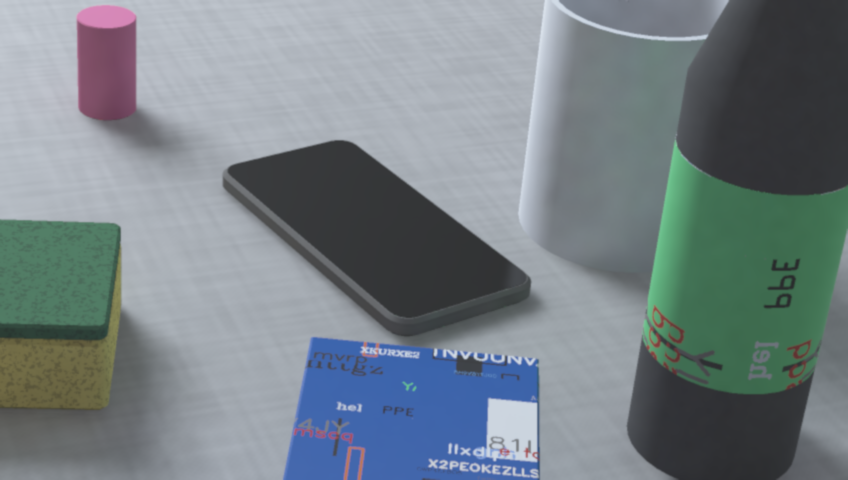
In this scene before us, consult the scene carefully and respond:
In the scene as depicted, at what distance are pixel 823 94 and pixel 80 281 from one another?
0.860ft

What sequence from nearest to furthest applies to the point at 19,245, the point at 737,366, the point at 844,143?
the point at 844,143 → the point at 737,366 → the point at 19,245

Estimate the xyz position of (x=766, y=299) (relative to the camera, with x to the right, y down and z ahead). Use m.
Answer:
(0.110, 0.019, 0.569)

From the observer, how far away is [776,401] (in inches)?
23.32

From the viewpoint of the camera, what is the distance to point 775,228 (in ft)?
1.824

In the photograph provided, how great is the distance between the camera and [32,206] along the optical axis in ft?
2.413

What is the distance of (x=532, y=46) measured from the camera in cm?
92.0

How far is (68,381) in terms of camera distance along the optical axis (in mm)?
608

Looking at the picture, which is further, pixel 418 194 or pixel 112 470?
pixel 418 194

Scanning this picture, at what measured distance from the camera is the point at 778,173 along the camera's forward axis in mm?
546

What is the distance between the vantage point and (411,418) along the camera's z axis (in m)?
0.516

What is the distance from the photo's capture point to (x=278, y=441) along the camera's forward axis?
0.611 meters

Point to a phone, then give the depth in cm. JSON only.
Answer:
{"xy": [376, 237], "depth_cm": 72.0}

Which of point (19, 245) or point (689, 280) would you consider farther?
point (19, 245)

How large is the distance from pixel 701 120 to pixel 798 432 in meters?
0.128

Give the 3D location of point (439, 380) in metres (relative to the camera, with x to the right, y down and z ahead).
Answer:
(0.005, 0.042, 0.534)

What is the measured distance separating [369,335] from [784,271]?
0.574ft

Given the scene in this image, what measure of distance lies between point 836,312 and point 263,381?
0.776 ft
